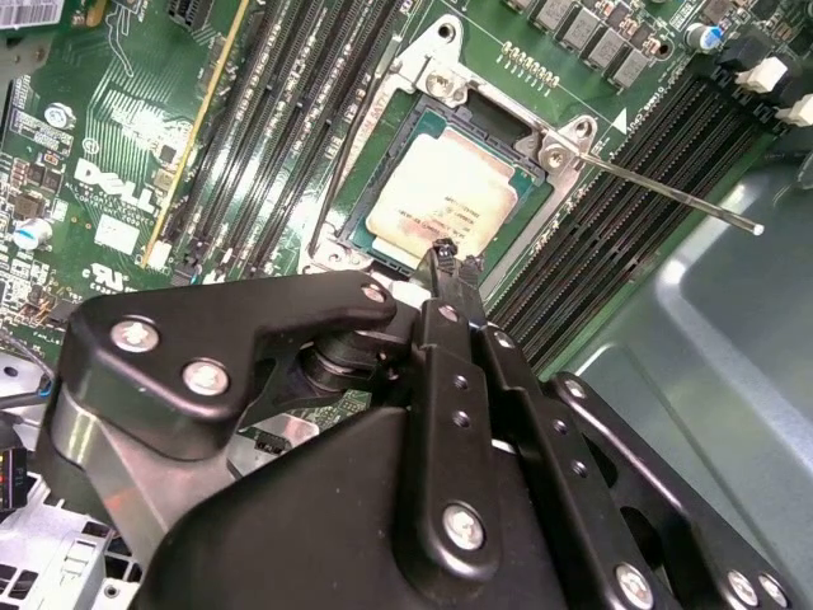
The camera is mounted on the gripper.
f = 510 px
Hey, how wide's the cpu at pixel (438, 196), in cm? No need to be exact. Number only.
4
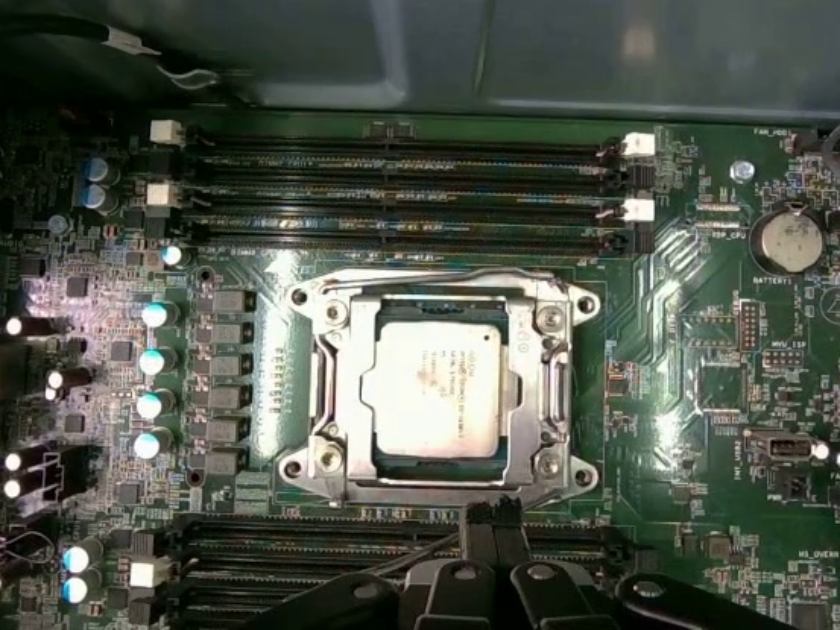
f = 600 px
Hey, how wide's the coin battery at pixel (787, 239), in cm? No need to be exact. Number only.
2
